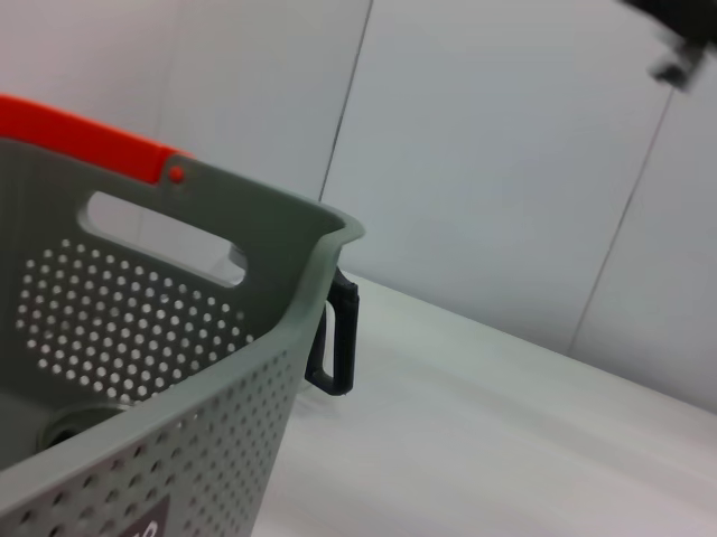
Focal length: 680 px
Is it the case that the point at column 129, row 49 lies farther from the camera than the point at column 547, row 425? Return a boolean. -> false
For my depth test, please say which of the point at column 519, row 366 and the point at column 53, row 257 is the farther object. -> the point at column 519, row 366
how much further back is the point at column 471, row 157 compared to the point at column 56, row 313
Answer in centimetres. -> ~48.4 centimetres
